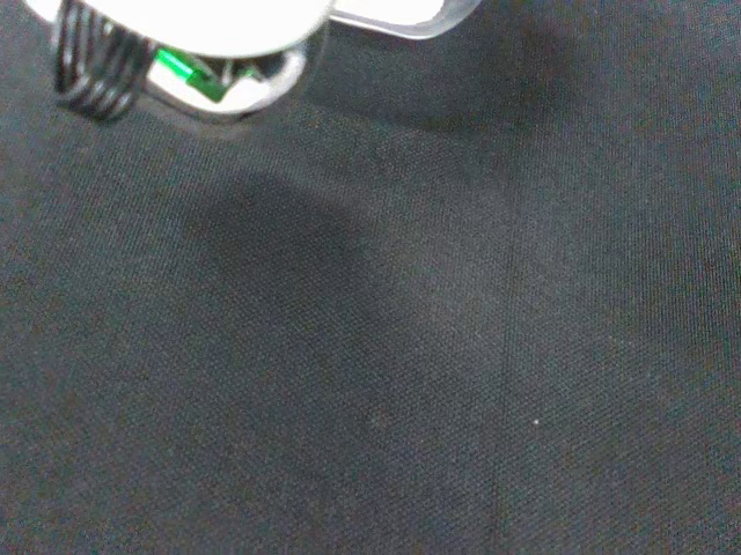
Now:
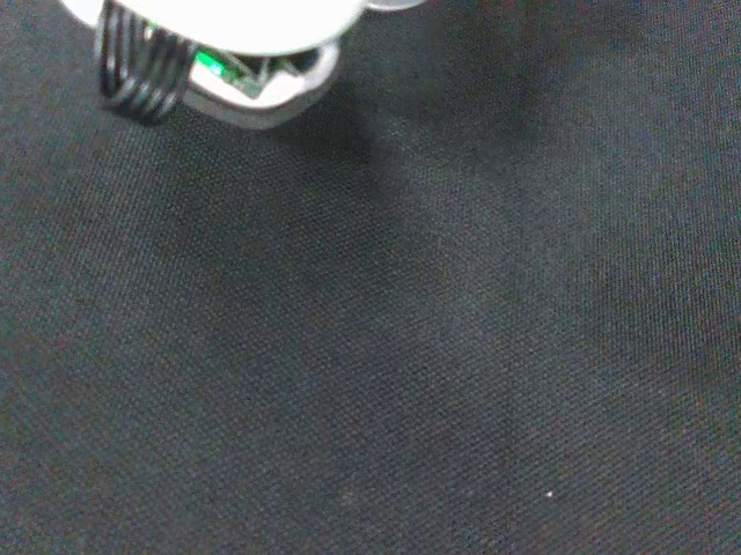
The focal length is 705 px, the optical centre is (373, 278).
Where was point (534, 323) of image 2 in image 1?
[527, 287]
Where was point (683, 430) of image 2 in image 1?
[649, 374]
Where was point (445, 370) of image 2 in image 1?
[453, 324]
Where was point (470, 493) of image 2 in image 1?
[472, 419]
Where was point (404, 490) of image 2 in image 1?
[420, 416]
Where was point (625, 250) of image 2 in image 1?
[606, 227]
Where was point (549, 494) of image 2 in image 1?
[536, 421]
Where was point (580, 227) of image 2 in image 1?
[568, 208]
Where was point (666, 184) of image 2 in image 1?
[643, 172]
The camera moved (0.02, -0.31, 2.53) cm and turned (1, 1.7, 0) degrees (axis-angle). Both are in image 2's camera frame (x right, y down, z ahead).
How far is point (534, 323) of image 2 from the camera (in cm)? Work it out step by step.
Same point in image 1: (527, 287)
Lens distortion: small
Without the rotation = (527, 287) rotated by (-1, -1.7, 0) degrees = (505, 299)
Parallax in x = 505 - 534 = -29 px
Pixels from centre = 505 - 373 = 132 px
Depth = (focal length × move right - pixels from centre × move ahead) / parallax = (705 × 0.02 - 132 × 2.53) / (-29) = (14.1 - 333.96) / (-29) = -319.86 / (-29) = 11.0 cm
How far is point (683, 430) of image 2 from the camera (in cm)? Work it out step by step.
Same point in image 1: (649, 374)
Lens distortion: small
Without the rotation = (649, 374) rotated by (-1, -1.7, 0) degrees = (626, 385)
Parallax in x = 626 - 683 = -57 px
Pixels from centre = 626 - 373 = 253 px
Depth = (focal length × move right - pixels from centre × move ahead) / parallax = (705 × 0.02 - 253 × 2.53) / (-57) = (14.1 - 640.09) / (-57) = -625.99 / (-57) = 11.0 cm
